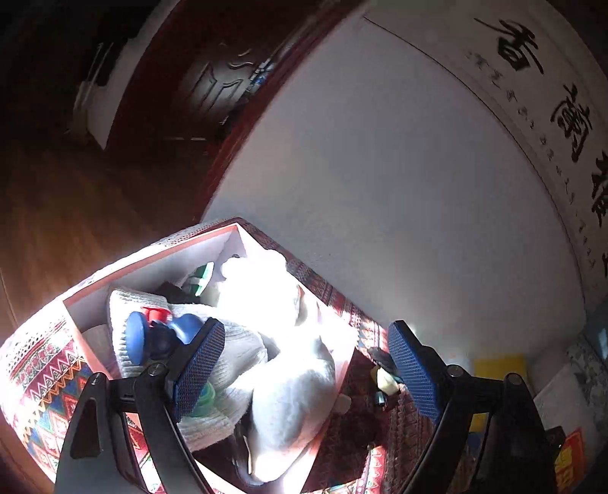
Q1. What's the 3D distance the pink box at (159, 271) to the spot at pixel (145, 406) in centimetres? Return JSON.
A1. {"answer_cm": 27.2}

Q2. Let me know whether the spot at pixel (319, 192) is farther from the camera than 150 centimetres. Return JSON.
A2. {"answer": false}

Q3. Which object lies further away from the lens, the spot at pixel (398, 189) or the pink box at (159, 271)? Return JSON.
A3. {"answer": "spot at pixel (398, 189)"}

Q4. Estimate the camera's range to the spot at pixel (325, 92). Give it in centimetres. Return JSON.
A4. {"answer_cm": 58.7}

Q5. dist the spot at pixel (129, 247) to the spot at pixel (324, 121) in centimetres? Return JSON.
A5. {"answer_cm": 89.5}

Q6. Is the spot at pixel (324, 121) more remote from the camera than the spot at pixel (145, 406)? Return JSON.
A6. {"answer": true}

